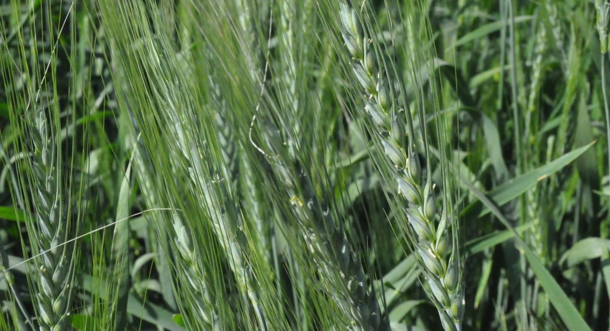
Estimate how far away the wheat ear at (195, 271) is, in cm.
86.5
